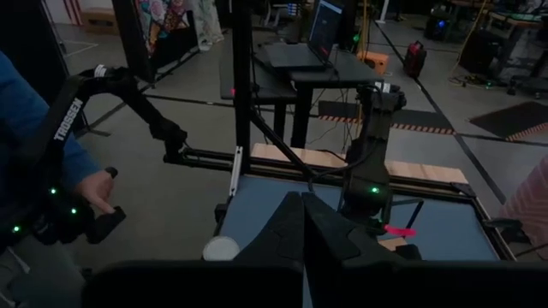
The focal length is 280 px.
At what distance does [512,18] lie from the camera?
3.759m

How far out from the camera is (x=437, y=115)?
3.193 m

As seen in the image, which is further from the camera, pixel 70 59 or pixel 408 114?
pixel 70 59

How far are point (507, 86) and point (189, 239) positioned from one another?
15.404 feet

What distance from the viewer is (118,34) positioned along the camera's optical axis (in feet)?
15.867

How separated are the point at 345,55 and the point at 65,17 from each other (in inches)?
221.91

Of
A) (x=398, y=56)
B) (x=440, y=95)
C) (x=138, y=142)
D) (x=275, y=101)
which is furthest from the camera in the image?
(x=398, y=56)

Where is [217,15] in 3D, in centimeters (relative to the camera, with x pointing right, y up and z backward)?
(-98.5, 232.5, -462.0)

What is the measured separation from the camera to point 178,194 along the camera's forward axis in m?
1.987

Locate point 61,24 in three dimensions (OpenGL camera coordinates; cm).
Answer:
(-392.4, 239.3, -504.4)

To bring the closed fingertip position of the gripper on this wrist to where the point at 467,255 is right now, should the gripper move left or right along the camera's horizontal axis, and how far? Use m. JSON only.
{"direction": "right", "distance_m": 0.477}

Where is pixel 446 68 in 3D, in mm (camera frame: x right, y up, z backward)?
(2762, 1420, -4492)

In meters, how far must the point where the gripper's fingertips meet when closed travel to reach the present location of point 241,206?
0.706

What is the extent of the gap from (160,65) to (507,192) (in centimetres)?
396.8

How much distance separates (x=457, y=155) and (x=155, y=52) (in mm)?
3609

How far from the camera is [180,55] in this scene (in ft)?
13.142

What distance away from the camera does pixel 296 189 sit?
867mm

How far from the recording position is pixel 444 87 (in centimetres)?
384.9

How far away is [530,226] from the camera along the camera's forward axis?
1.731 m

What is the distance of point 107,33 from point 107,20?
21.8 centimetres

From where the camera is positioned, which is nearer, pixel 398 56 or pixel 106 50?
pixel 106 50

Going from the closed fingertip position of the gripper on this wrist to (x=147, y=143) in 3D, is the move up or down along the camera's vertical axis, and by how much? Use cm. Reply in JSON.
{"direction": "up", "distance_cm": 12.7}

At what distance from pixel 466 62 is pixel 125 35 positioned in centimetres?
494.0

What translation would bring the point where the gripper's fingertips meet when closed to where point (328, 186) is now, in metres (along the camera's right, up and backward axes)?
(0.156, -0.079, -0.785)

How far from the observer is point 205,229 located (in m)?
1.758

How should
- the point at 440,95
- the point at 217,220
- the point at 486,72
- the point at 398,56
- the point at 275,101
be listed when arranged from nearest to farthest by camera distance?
the point at 217,220, the point at 275,101, the point at 440,95, the point at 486,72, the point at 398,56

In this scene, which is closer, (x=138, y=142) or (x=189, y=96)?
(x=138, y=142)
